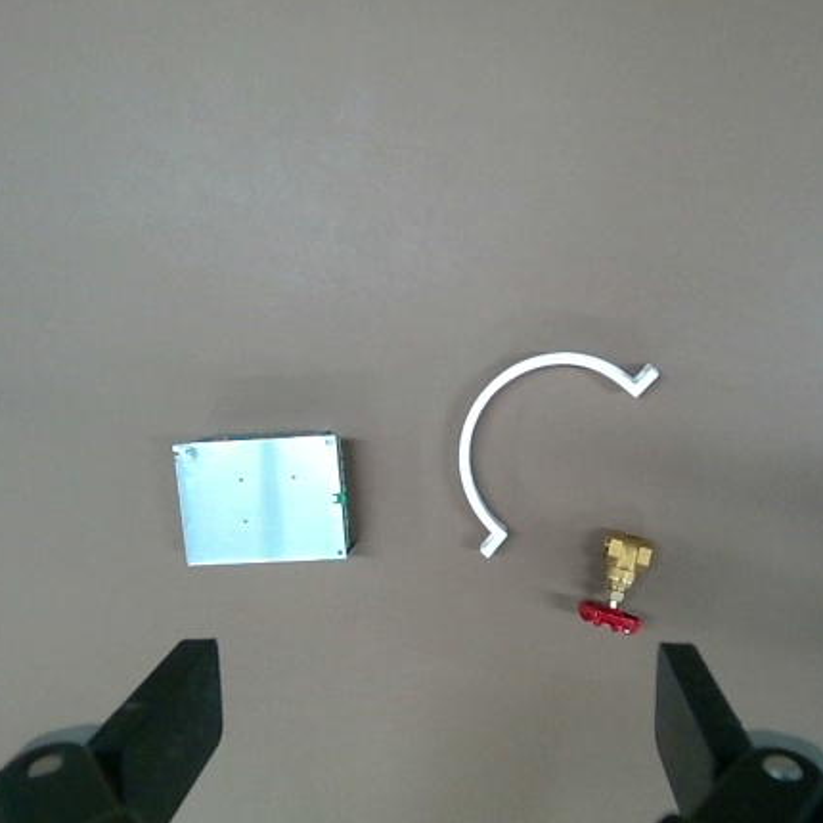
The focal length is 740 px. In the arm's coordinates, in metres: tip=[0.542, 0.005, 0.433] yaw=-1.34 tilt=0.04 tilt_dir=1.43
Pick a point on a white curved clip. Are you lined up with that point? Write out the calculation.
White curved clip: pixel (469, 444)
Going straight down, the gripper lands at: (493, 439)
Error right in the image ≈ -0.019 m
Error up in the image ≈ -0.004 m
Image right, in the arm's axes = (cos(yaw), sin(yaw)) = (cos(-1.34), sin(-1.34)) = (0.229, -0.973)
Image up, in the arm's axes = (-sin(yaw), cos(yaw)) = (0.973, 0.229)
Move = error right * image right + error up * image up = -0.019 * (0.229, -0.973) + (-0.004) * (0.973, 0.229) = (-0.008, 0.018) m
Goal = tip + move = (0.542, 0.005) + (-0.008, 0.018) = (0.534, 0.023) m
Distance to move = sqrt((-0.008)^2 + 0.018^2) = 0.01970 m
Lined up (within 0.02 m)? 0.01970 < 0.02, so yes
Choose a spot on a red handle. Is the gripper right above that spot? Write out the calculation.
Red handle: pixel (609, 617)
Going straight down, the gripper lands at: (493, 439)
Error right in the image ≈ 0.088 m
Error up in the image ≈ -0.136 m
Image right, in the arm's axes = (cos(yaw), sin(yaw)) = (cos(-1.34), sin(-1.34)) = (0.229, -0.973)
Image up, in the arm's axes = (-sin(yaw), cos(yaw)) = (0.973, 0.229)
Move = error right * image right + error up * image up = 0.088 * (0.229, -0.973) + (-0.136) * (0.973, 0.229) = (-0.112, -0.117) m
Goal = tip + move = (0.542, 0.005) + (-0.112, -0.117) = (0.430, -0.112) m
Distance to move = sqrt((-0.112)^2 + (-0.117)^2) = 0.162 m
Lined up (within 0.02 m)? 0.162 >= 0.02, so no
